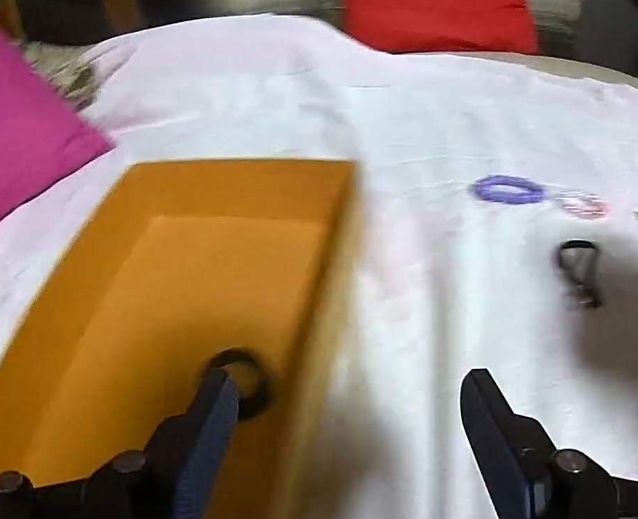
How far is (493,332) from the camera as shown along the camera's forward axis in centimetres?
25.7

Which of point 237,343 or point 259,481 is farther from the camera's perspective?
point 237,343

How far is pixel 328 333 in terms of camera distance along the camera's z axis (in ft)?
0.754

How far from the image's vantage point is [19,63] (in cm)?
48.7

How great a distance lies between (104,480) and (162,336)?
0.229 m

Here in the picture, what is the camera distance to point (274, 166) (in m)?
0.312

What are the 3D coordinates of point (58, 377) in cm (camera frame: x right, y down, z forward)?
(-19.2, 8.5, 26.8)

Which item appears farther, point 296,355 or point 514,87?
point 514,87

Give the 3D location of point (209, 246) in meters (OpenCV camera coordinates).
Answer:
(-0.089, -0.011, 0.342)

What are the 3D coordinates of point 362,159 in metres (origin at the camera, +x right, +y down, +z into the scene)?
(0.042, -0.097, 0.409)

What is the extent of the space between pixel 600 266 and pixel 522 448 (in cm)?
26.9

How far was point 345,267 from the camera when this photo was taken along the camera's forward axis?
10.37 inches

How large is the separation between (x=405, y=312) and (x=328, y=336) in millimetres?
69

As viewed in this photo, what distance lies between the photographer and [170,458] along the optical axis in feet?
0.253

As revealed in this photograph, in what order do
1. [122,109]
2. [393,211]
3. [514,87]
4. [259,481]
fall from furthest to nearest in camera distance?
[122,109], [514,87], [393,211], [259,481]

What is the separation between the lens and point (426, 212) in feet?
1.113

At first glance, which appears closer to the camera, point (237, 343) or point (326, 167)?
point (237, 343)

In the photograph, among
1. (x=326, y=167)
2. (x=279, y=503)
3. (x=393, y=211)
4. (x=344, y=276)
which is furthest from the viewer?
(x=393, y=211)

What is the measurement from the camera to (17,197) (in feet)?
1.478

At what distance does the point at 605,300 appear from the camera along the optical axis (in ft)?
0.848

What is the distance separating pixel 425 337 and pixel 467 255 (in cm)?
7.7

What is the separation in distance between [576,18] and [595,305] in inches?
39.02

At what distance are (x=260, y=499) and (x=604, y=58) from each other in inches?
49.82
